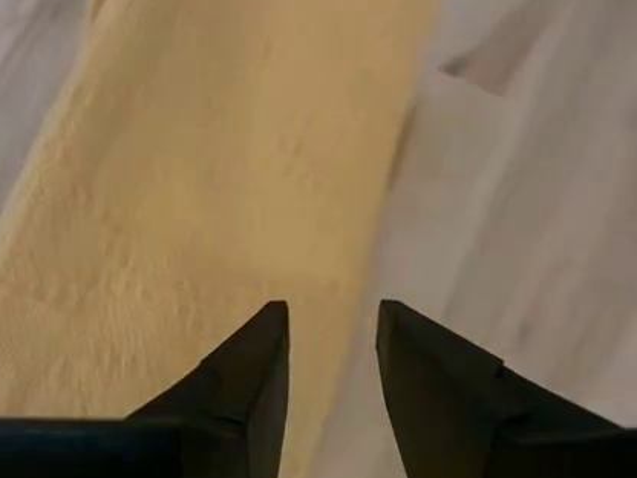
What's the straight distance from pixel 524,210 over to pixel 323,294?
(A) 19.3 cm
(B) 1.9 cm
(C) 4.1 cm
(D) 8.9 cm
D
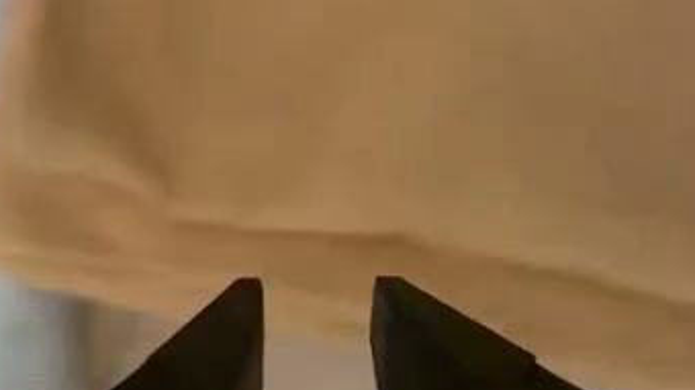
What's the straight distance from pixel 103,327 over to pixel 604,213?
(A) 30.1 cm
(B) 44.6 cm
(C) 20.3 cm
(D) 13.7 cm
D
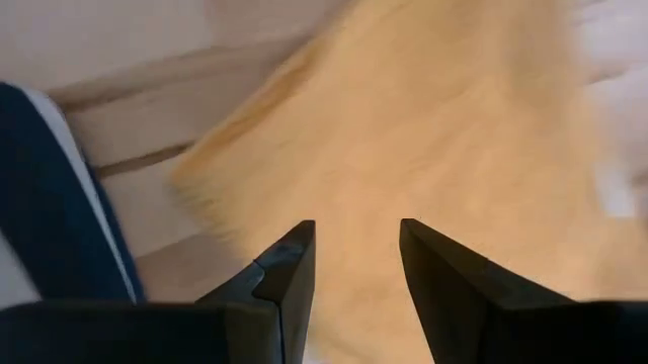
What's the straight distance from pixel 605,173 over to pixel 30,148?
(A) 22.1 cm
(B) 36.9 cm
B
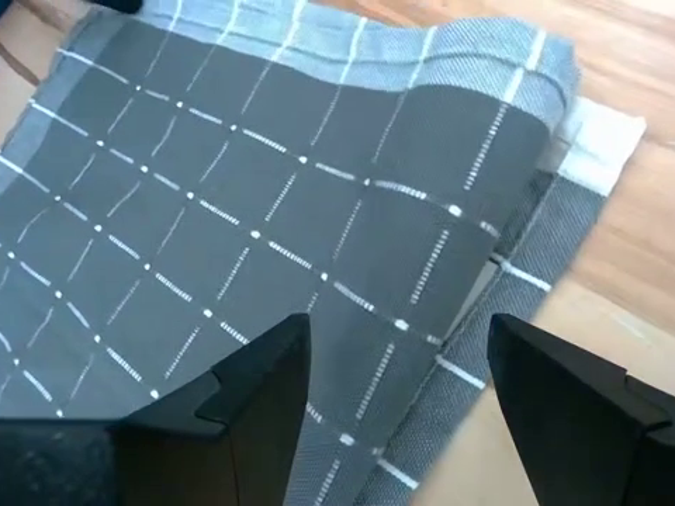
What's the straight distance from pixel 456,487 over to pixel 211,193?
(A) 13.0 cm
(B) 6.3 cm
A
